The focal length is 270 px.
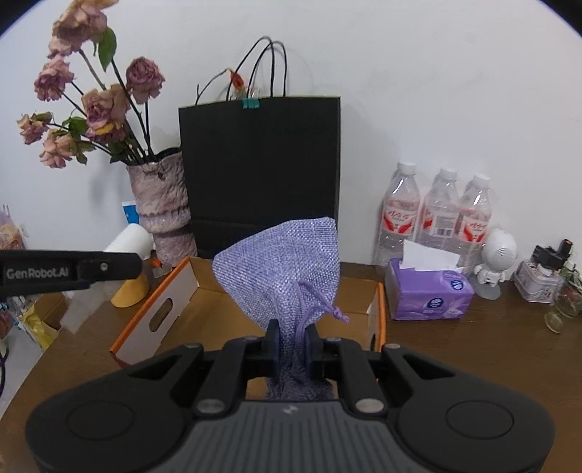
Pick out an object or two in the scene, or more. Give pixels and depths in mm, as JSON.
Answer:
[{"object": "purple drawstring pouch", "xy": [282, 269], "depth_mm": 150}, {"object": "black paper bag", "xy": [260, 164], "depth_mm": 378}, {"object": "purple tissue pack", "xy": [429, 295], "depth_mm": 382}, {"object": "open cardboard box", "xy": [156, 317], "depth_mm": 384}, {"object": "brown table", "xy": [473, 349], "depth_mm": 352}]

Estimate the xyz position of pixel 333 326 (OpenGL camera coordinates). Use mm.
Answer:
(66, -100, -417)

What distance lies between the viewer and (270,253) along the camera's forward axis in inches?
6.35

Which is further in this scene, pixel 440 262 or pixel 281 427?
pixel 440 262

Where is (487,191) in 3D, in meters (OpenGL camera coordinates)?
(0.381, 0.138, -0.410)

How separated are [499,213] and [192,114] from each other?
59.8 centimetres

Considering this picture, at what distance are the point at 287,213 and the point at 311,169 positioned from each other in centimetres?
8.1

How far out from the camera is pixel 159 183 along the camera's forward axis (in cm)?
44.6

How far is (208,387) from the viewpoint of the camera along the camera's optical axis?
62mm

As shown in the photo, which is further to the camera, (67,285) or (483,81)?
(483,81)

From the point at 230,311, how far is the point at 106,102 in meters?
0.40

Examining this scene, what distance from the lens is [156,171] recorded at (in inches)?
16.98

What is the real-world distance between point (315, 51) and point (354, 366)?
48.2 cm

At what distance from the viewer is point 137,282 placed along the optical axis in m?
0.46

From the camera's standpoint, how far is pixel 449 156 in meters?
0.40

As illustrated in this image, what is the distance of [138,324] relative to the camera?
1.119 feet

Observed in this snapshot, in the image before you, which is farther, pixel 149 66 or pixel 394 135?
pixel 394 135

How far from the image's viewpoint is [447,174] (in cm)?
38.6
